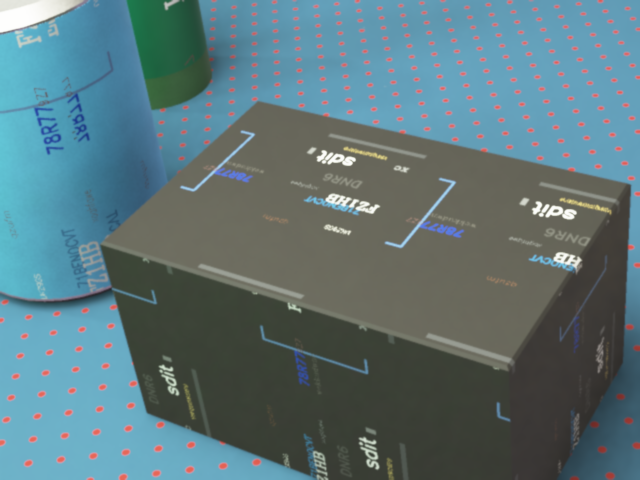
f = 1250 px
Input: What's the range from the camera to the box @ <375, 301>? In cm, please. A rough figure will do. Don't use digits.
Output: thirty-one centimetres
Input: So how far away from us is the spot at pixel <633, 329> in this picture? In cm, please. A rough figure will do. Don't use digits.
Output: thirty-nine centimetres
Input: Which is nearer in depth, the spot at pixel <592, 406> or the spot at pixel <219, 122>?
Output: the spot at pixel <592, 406>
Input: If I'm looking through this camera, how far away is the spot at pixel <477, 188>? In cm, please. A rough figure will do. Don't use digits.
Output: thirty-four centimetres
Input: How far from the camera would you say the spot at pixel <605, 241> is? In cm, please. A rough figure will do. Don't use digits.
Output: thirty-three centimetres
